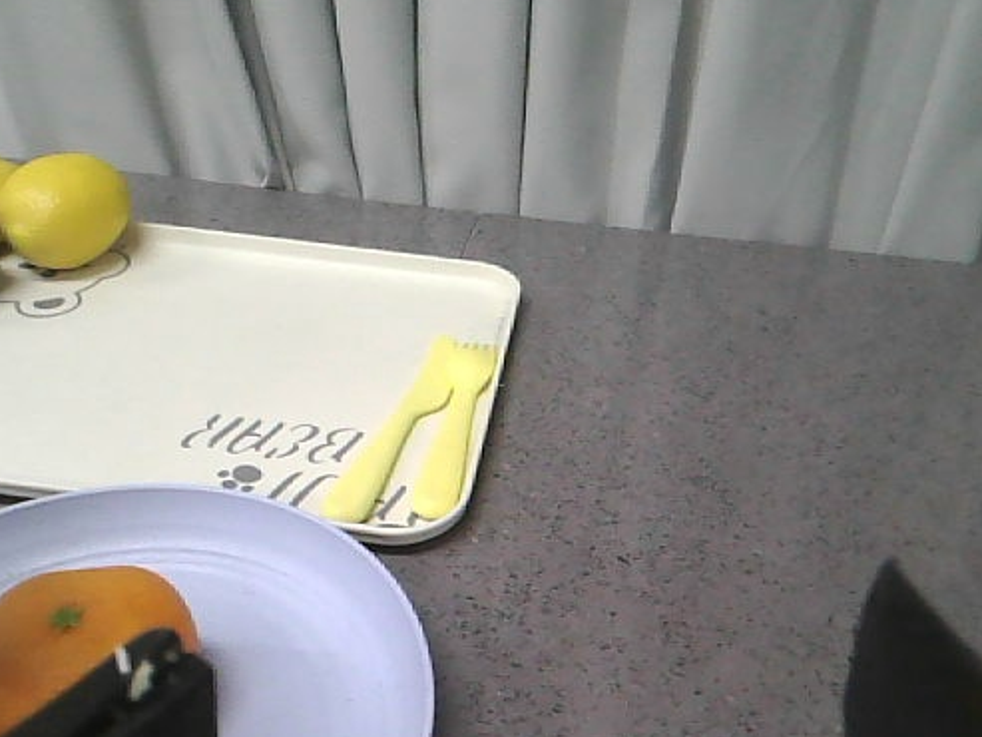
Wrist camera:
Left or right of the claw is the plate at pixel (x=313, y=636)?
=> left
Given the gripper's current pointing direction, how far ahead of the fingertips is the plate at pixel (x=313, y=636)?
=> 22.5 cm
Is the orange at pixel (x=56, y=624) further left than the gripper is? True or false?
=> true
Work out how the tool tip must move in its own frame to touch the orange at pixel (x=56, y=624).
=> left 14.2 cm, down 9.4 cm, forward 16.5 cm
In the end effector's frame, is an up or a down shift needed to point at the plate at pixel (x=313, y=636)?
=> down
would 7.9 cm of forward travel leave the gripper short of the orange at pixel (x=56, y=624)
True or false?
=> true
